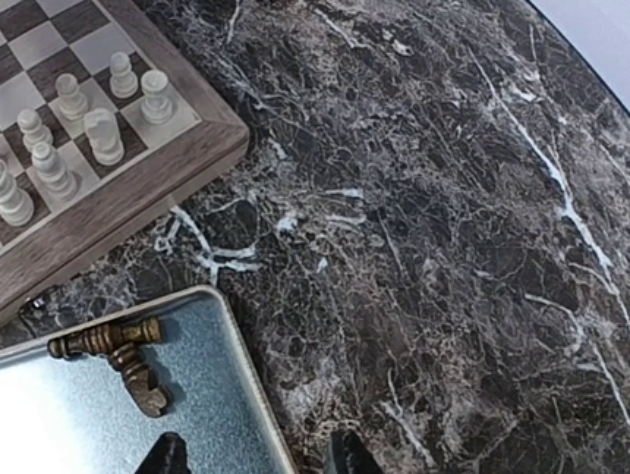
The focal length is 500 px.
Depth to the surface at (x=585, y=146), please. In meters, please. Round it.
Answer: approx. 0.36 meters
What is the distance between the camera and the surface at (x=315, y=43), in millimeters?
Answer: approx. 330 millimeters
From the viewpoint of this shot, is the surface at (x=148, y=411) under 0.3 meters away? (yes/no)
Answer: yes
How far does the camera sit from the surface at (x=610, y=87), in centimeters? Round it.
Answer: approx. 42 centimeters
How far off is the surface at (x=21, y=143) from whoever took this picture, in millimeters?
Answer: approx. 233 millimeters
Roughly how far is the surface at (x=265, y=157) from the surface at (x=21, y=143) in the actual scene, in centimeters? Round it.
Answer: approx. 14 centimeters
